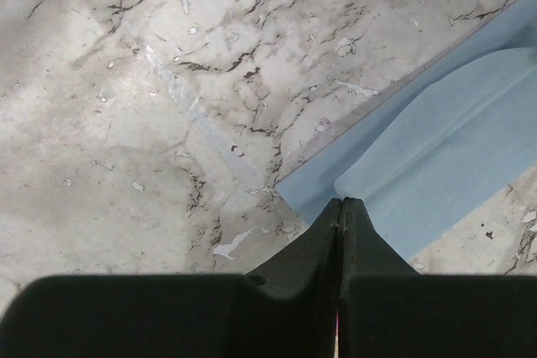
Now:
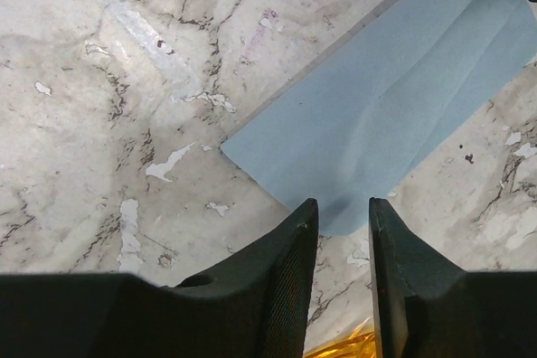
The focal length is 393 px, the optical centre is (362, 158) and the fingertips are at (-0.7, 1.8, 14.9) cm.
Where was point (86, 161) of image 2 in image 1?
[166, 243]
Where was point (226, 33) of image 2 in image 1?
[287, 138]
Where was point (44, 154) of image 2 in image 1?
[133, 238]
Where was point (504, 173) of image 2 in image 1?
[520, 246]
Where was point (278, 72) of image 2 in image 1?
[328, 168]
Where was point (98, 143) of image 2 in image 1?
[176, 229]
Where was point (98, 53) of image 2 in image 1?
[183, 158]
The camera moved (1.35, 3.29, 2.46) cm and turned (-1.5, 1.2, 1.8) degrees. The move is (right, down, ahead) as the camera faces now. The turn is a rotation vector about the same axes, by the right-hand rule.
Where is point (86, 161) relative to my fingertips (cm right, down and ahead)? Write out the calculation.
Match in image 1: (166, 243)
Lens distortion: small
Without the rotation = (166, 243) rotated by (1.5, -1.2, -1.8) degrees = (159, 239)
Shift in y = 239 - 161 = 78 px
Pixels from centre = 239 - 158 = 81 px
Depth = (focal length * move down - pixels from centre * move ahead) / shift = (393 * 3.29 - 81 * 2.46) / 78 = (1292.97 - 199.26) / 78 = 1093.71 / 78 = 14.0 cm
Right of the camera ≈ -10.0 cm
Down from the camera ≈ 0.1 cm
Offset = (right, down, depth) - fingertips = (-10.0, 0.1, 14.0) - (-0.7, 1.8, 14.9) = (-9.3, -1.7, -0.9) cm
Between the fingers? no
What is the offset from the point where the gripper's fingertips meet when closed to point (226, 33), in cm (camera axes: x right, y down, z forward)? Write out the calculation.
Match in image 1: (287, 138)
Lens distortion: small
Without the rotation = (287, 138) rotated by (1.5, -1.2, -1.8) degrees = (278, 130)
Shift in y = 130 - 33 = 97 px
Pixels from centre = 130 - 158 = -28 px
Depth = (focal length * move down - pixels from centre * move ahead) / shift = (393 * 3.29 - (-28) * 2.46) / 97 = (1292.97 - (-68.88)) / 97 = 1361.85 / 97 = 14.0 cm
Right of the camera = (x - centre x) * depth / focal length = (226 - 362) * 14.0 / 393 = -4.8 cm
Down from the camera = (y - centre y) * depth / focal length = (33 - 158) * 14.0 / 393 = -4.5 cm
Offset = (right, down, depth) - fingertips = (-4.8, -4.5, 14.0) - (-0.7, 1.8, 14.9) = (-4.1, -6.3, -0.9) cm
Between the fingers? no
